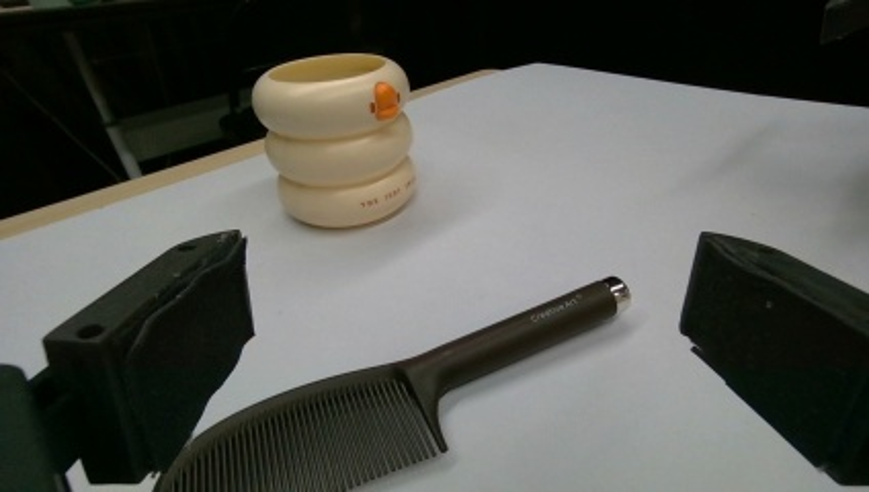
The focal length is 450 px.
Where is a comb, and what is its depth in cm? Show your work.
Location: (345, 429)
Opposite edges: (384, 365), (417, 460)
Apparent size = sqrt((417 - 384)**2 + (460 - 365)**2) = 101 px
Real size ~ 4.2 cm
Depth = focal length * real size / apparent size = 450 * 4.2 / 101 = 18.7 cm
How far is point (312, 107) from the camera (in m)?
0.261
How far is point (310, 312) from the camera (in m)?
0.244
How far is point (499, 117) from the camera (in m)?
0.490
